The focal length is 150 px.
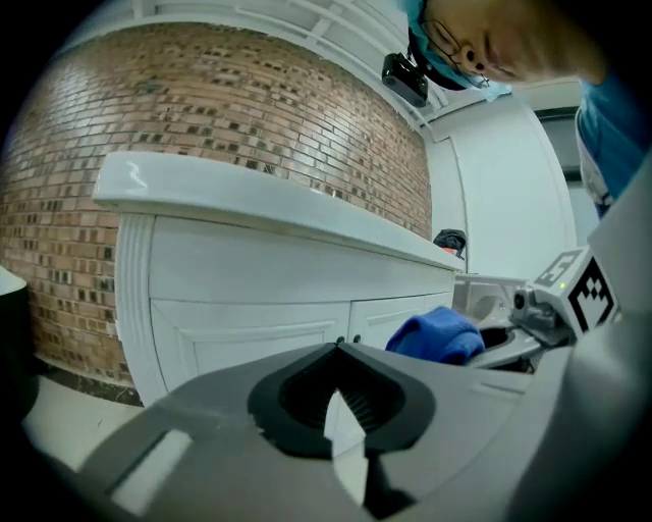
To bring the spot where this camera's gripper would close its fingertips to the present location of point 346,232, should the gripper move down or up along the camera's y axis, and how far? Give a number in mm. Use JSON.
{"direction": "up", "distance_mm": 95}

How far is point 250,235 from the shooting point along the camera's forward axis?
171 mm

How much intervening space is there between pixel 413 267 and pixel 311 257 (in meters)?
0.286

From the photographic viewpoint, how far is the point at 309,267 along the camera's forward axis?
0.216 meters

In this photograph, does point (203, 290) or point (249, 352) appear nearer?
point (203, 290)

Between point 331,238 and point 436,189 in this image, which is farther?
point 436,189

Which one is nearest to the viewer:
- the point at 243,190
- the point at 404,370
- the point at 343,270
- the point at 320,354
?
the point at 404,370

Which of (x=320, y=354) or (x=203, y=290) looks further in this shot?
(x=203, y=290)

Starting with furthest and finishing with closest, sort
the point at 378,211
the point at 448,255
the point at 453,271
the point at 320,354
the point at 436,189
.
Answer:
the point at 436,189
the point at 378,211
the point at 453,271
the point at 448,255
the point at 320,354

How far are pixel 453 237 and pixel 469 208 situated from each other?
51.0 cm

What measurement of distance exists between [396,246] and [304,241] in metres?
0.160

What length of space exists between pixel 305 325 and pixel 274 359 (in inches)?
5.78

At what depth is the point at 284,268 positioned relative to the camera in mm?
197

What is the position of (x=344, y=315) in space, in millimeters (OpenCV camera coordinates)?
(23, 88, 260)

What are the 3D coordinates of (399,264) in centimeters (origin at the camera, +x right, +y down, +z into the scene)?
(15.8, -0.2, 33.8)

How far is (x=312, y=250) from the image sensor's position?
0.714 feet

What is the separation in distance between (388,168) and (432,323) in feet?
4.234

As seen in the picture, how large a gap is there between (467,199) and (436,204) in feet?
1.090

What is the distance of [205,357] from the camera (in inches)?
5.72

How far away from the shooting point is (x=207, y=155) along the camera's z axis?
443mm

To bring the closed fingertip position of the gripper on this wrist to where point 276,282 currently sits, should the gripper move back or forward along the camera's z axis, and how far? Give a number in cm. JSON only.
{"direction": "forward", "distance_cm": 8.2}

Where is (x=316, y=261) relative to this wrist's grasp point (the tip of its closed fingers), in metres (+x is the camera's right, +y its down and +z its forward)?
(-0.030, -0.059, 0.112)

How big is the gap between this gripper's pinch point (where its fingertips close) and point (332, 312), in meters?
0.137

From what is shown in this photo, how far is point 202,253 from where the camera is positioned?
0.142 metres

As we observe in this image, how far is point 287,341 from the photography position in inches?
8.20

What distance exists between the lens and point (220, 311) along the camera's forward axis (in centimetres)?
15.5

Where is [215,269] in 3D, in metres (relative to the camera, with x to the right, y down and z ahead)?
(-0.132, 0.005, 0.151)
